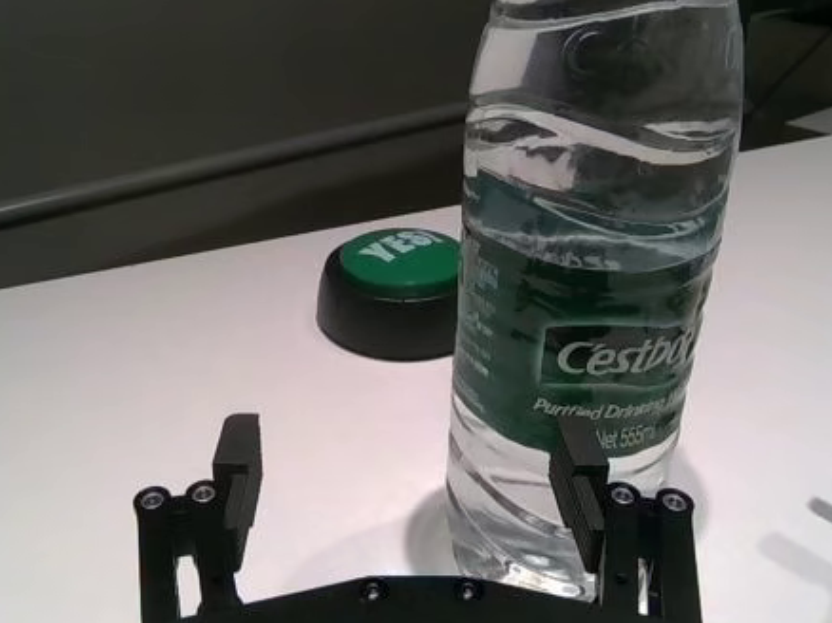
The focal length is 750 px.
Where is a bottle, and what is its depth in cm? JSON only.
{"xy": [605, 120], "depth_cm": 15.8}
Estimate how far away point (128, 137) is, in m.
0.870
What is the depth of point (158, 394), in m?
0.329
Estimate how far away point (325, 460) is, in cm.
28.8
